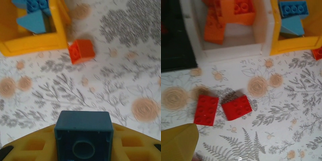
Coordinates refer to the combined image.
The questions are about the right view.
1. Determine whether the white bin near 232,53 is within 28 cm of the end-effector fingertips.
yes
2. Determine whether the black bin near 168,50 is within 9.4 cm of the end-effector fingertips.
no
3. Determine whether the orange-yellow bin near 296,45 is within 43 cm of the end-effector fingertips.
yes
